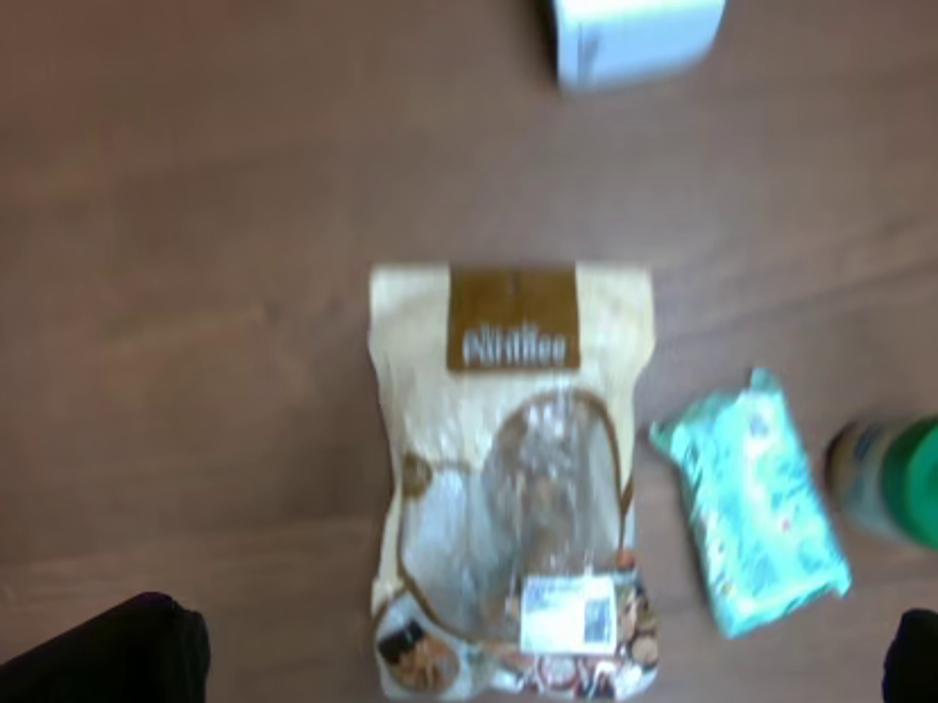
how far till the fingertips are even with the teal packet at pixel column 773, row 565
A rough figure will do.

about 23 centimetres

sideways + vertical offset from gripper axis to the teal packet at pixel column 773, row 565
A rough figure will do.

right: 12 centimetres, down: 18 centimetres

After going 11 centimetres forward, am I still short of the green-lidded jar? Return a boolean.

true

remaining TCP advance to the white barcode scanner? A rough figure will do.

about 34 centimetres

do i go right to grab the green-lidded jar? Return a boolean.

true

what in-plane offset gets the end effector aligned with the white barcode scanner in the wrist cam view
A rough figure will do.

right: 5 centimetres, up: 7 centimetres

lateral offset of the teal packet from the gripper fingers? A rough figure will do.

right: 12 centimetres

